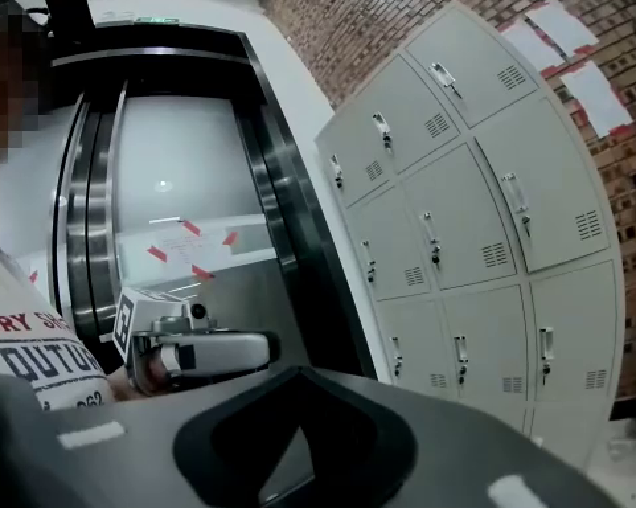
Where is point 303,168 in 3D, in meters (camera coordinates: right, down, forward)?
(-0.067, -0.412, 0.929)

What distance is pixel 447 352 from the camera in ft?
2.081

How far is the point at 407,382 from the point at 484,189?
2.750 feet

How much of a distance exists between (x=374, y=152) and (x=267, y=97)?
732 millimetres

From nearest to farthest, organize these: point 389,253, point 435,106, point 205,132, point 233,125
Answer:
point 435,106 < point 389,253 < point 205,132 < point 233,125

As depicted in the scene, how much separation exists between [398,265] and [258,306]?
0.615 meters

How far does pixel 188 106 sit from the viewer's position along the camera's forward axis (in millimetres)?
926

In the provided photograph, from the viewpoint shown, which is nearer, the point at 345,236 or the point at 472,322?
the point at 472,322

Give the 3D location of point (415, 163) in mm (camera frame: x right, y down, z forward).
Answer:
(347, -324, 650)

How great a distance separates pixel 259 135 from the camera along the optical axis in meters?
1.089

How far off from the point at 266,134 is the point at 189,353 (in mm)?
1201

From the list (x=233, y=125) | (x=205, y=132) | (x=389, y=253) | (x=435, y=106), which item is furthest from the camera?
(x=233, y=125)

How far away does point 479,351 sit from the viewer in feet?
1.779

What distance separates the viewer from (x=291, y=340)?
2.849 feet

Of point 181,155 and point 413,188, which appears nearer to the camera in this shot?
point 413,188

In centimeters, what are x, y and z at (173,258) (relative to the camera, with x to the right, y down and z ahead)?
(-57.4, 1.0, 68.9)

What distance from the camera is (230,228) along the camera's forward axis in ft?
2.853

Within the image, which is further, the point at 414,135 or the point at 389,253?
the point at 389,253

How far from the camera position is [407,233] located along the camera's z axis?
0.721 meters

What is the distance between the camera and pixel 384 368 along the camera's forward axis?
84.0 centimetres

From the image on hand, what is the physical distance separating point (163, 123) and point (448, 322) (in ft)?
5.323

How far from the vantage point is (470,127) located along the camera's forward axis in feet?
1.586

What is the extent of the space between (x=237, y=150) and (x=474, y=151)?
110.4 centimetres
